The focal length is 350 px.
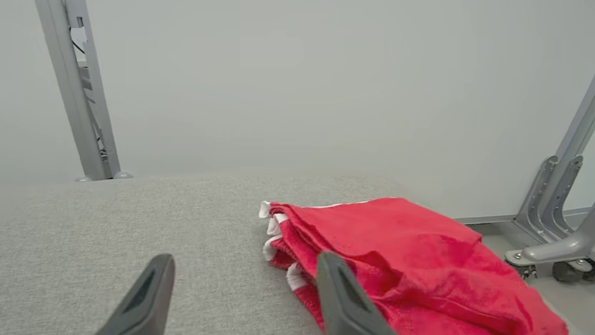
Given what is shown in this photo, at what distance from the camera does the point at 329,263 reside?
9.8 centimetres

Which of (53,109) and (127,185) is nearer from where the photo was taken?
(127,185)

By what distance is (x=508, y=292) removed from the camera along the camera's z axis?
8.29 inches

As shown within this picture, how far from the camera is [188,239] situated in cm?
27.2

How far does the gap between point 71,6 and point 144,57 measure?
124 millimetres

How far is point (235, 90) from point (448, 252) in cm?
49.8

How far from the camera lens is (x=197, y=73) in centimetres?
62.5

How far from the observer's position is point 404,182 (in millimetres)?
837

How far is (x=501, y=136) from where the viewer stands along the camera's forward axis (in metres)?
0.846

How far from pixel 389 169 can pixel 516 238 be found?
413 mm

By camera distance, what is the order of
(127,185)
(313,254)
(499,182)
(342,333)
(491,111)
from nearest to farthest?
1. (342,333)
2. (313,254)
3. (127,185)
4. (491,111)
5. (499,182)

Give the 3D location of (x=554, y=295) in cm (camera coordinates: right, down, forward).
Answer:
(52.6, 26.5, 77.1)

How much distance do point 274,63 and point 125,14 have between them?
25.0cm

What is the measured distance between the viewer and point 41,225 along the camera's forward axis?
271 mm

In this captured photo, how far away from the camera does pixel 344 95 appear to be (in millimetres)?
715

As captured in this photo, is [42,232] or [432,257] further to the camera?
[42,232]

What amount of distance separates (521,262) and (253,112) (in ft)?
2.098

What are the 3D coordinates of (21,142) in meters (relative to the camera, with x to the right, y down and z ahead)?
(-0.484, -0.050, 0.573)

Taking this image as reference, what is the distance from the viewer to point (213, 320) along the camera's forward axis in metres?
0.198

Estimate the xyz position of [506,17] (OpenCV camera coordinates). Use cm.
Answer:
(36.1, -25.8, 73.2)

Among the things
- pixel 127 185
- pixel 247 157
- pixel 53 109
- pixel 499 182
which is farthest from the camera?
pixel 499 182

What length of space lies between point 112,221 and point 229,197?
4.45 inches

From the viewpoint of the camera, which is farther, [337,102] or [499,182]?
[499,182]
